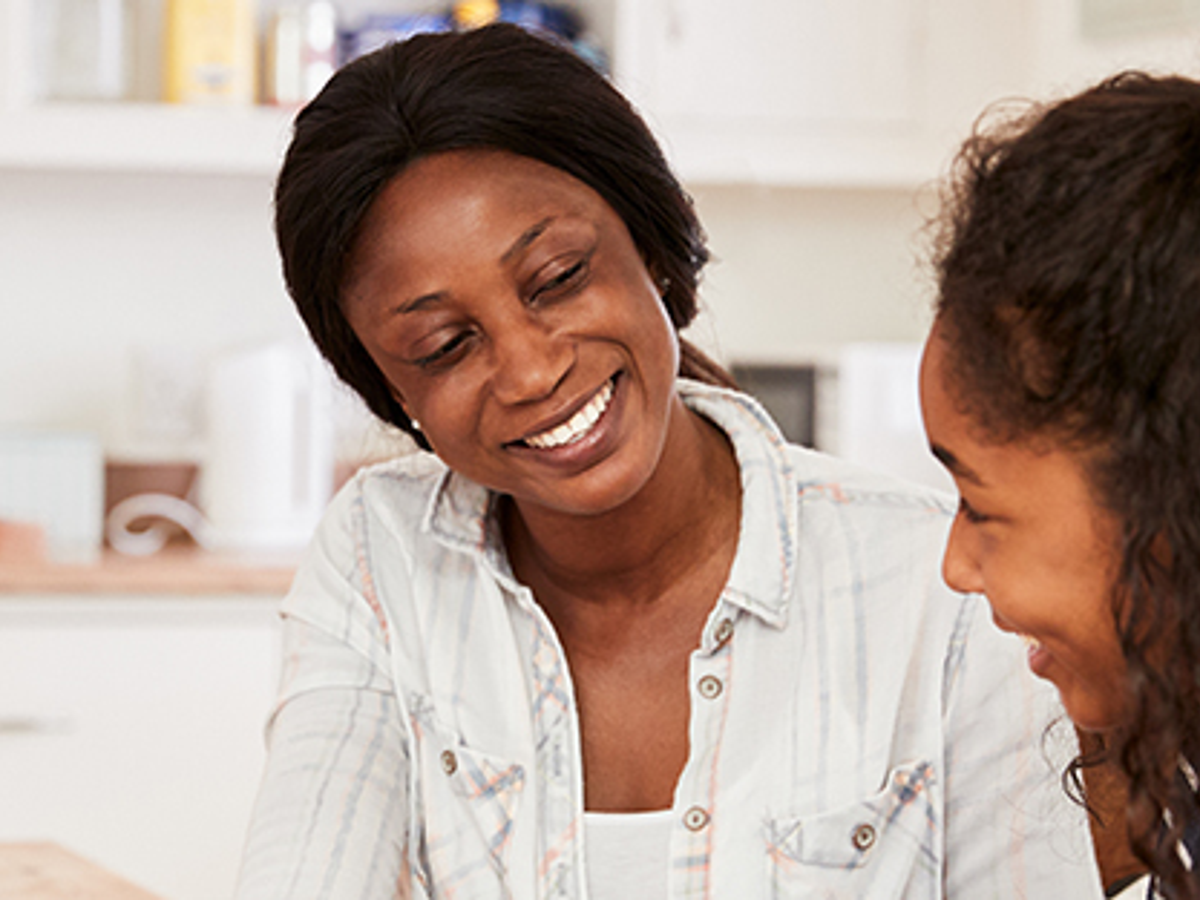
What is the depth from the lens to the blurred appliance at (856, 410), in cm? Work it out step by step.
Edge pixels: (729, 366), (951, 496)
True size parallel to the image plane ~ 41.2 cm
Apparent size = sqrt((951 - 729)**2 + (496 - 366)**2) = 257 px
Focal length ~ 1970 px
Distance = focal length * true size / apparent size = 1970 * 41.2 / 257 = 315.8 cm
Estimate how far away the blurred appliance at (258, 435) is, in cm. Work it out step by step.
Edge pixels: (277, 343), (259, 553)
True size parallel to the image plane ~ 33.0 cm
Apparent size = sqrt((277 - 259)**2 + (553 - 343)**2) = 211 px
Distance = focal length * true size / apparent size = 1970 * 33.0 / 211 = 308.1 cm
